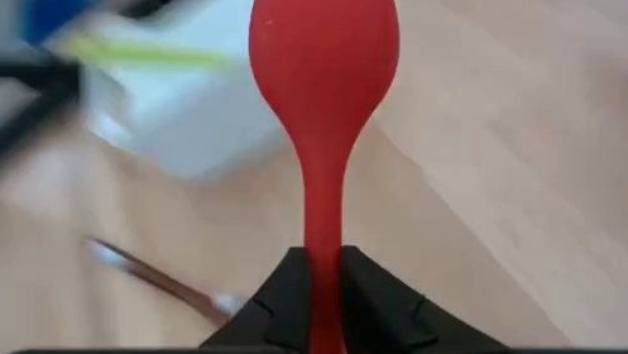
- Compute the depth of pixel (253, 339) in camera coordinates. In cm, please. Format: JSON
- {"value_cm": 6}
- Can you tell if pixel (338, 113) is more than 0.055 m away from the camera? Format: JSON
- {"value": true}
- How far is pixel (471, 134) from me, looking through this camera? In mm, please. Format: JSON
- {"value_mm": 247}
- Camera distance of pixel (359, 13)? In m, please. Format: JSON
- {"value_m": 0.11}
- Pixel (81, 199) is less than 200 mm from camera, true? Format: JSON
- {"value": false}
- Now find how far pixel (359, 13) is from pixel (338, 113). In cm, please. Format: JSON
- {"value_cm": 3}
